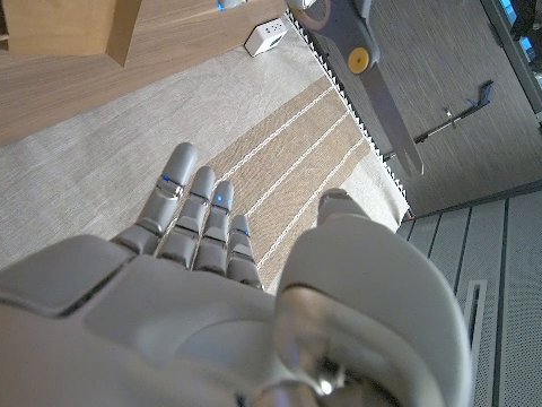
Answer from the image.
Which is nearer to the camera, would you say: point [305, 155] or point [45, 136]? Tell me briefly.
It's point [45, 136].

Range to point [525, 346]? Measure in inches. Tell me briefly.
Approximately 46.3 in.

Which is farther from the spot the photo was taken from, point [215, 32] or point [337, 165]? Tell me briefly.
Point [337, 165] is more distant.

Range to point [446, 200]? Measure in inches. Tell me briefly.
87.6 in from the camera.

Roughly how far is point [52, 31] from point [45, 136] in the actual scene? Measure in inches. Tell me briefly.
Looks like 9.5 in.

how far away is point [52, 31] from the camera in this shot
Measure in inches. Tell me briefly.
That's 11.2 in.

Can you estimate how far point [525, 346] is from point [305, 155]? Measure in inches. Tell me briefly.
49.8 in or so.

